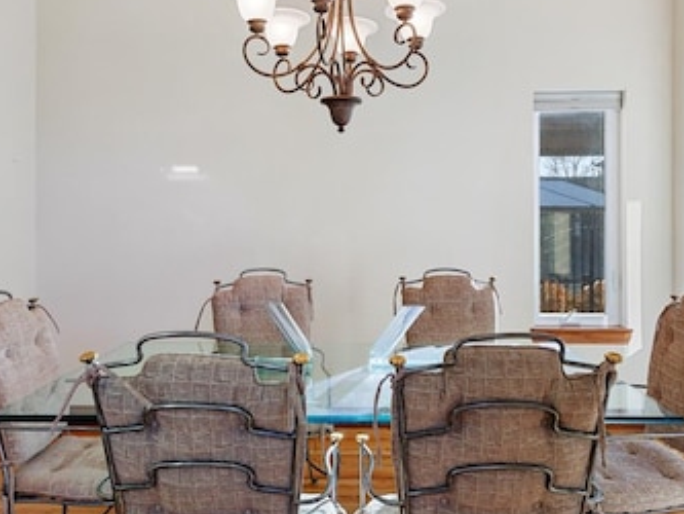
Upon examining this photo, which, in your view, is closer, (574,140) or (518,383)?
(518,383)

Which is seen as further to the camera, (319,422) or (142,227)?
(142,227)

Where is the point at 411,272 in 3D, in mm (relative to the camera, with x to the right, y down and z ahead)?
(407, 87, 3971)

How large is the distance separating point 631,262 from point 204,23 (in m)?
2.85

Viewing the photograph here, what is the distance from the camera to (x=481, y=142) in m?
3.93

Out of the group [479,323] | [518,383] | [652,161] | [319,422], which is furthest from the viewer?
[652,161]

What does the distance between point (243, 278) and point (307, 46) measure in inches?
58.9

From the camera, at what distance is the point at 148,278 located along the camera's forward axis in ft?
13.2

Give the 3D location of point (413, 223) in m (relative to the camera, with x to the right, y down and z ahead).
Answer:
(0.42, -0.20, 3.97)

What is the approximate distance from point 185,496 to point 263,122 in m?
2.81

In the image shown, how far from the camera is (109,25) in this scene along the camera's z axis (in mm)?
3969

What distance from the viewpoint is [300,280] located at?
3989 mm

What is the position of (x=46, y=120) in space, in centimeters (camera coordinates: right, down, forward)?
(-175, -81, 400)

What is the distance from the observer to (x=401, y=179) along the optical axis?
3.95 metres

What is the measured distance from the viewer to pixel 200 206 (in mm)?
4000

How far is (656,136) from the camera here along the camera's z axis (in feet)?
12.9

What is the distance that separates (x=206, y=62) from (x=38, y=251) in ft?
4.93

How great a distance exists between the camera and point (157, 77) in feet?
13.0

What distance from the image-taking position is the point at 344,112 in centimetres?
244

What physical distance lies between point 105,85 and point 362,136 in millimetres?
1548

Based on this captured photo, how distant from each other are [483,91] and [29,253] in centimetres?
281

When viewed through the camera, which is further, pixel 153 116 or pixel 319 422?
pixel 153 116

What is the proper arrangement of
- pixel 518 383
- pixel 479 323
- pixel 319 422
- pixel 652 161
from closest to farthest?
pixel 518 383
pixel 319 422
pixel 479 323
pixel 652 161
